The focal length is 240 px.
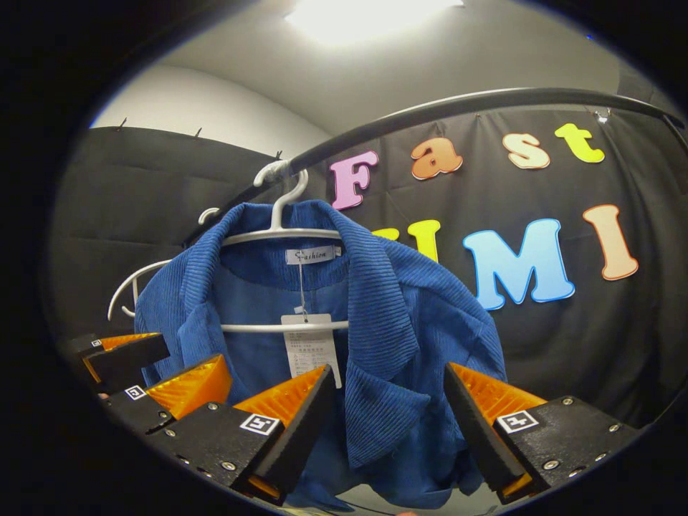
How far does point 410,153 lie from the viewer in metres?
0.94

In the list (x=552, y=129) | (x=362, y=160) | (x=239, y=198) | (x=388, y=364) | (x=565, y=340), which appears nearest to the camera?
(x=388, y=364)

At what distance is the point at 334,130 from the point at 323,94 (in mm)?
642

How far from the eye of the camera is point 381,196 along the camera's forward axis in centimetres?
98.5

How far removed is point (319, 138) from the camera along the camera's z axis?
2.33 meters

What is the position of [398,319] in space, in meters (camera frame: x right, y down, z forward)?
(0.041, 0.054, 0.168)

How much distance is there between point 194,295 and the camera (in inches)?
6.15

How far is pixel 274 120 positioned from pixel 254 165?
1.13 meters

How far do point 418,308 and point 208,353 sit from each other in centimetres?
18.5

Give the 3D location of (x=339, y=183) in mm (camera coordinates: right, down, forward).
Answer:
(-36, -430, 1128)

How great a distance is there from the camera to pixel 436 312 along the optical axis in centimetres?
19.2

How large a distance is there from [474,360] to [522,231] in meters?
0.66

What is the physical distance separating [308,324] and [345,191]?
3.255ft

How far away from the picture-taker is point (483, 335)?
0.17 m

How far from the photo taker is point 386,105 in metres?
1.90

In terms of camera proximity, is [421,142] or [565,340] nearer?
[565,340]

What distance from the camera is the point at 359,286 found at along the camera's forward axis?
0.17 meters

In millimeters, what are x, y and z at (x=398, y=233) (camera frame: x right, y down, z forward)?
(218, -110, 897)

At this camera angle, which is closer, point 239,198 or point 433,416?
point 433,416

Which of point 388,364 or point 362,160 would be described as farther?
point 362,160

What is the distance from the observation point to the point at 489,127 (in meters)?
0.72

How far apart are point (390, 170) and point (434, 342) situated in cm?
97.5

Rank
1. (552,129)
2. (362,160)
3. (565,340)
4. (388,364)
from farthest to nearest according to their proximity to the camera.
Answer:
(362,160) → (552,129) → (565,340) → (388,364)
